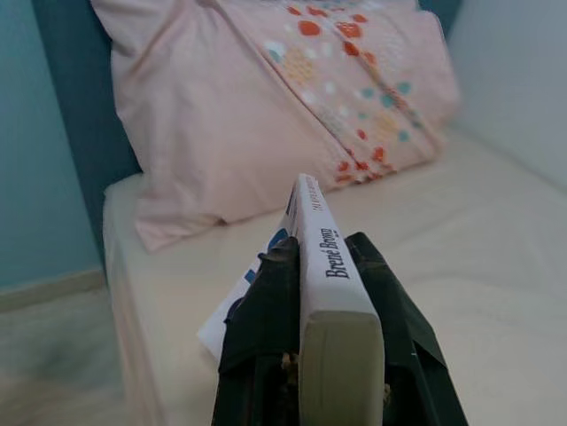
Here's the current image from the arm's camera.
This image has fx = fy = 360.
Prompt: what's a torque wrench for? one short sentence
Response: It tightens a bolt or nut to a set torque.

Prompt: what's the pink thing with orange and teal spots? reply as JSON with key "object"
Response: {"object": "pillow"}

Prompt: From the camera's point of view, which is nearer: the point at (329, 220) or the point at (288, 145)?
Response: point at (329, 220)

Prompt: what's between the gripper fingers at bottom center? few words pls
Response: a white book

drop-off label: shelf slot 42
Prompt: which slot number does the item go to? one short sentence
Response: It goes to shelf slot 42.

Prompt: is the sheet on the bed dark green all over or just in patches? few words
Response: neither, it's plain off-white

Prompt: Which sits closer to the camera, the point at (167, 382) or the book at (321, 258), in this frame?
Response: book at (321, 258)

Prompt: Find the real distance, not the image one, between the point at (288, 145) and the book at (321, 258). Use cm. No need to be exact.
Response: 48

